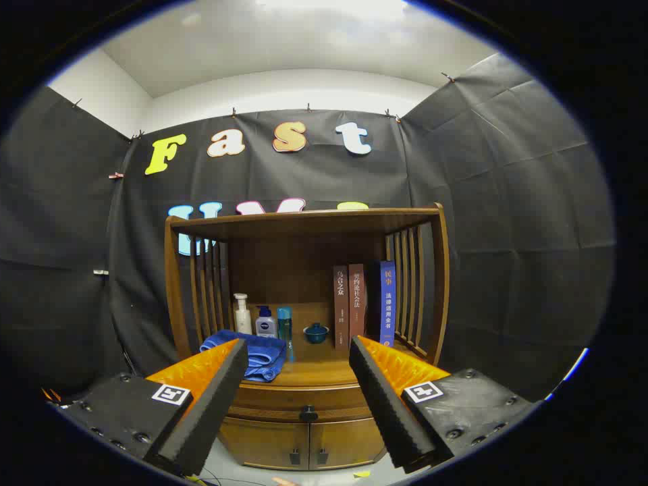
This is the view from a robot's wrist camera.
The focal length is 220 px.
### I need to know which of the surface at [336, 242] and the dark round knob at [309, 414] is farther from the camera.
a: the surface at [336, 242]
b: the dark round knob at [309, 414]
a

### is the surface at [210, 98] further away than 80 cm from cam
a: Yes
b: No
a

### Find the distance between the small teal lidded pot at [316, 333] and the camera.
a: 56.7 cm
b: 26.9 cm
a

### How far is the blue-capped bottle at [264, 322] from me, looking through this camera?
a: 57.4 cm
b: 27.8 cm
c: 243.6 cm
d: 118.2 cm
a

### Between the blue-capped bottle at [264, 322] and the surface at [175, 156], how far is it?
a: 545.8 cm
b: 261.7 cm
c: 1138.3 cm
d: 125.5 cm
d

